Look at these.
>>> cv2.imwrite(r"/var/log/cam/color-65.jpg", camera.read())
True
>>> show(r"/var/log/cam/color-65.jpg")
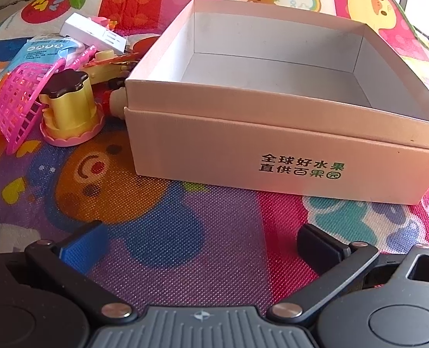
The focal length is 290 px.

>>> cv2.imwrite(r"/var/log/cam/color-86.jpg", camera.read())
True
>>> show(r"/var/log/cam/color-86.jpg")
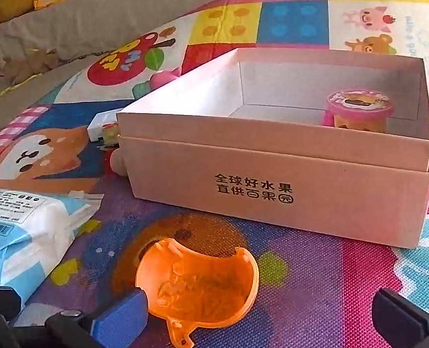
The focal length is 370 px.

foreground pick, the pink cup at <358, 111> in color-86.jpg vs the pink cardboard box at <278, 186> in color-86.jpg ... pink cardboard box
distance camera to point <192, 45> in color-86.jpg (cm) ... 50.5
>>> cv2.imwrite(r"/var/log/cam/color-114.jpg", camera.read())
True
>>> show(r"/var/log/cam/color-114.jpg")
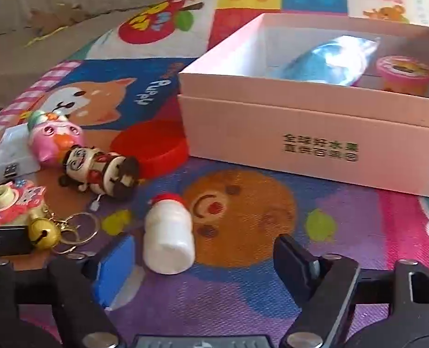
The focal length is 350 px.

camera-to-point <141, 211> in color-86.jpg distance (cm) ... 25.3
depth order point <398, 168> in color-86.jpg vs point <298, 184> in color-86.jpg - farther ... point <298, 184> in color-86.jpg
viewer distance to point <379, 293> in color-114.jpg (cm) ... 8.3
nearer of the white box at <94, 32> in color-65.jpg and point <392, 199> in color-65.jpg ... point <392, 199> in color-65.jpg
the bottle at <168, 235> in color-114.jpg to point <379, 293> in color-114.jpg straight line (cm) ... 11.2
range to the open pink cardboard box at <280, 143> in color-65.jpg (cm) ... 14.9
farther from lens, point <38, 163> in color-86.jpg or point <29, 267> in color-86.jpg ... point <38, 163> in color-86.jpg
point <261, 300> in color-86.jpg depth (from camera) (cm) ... 17.5
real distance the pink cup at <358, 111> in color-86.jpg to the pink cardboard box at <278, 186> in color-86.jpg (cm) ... 10.2
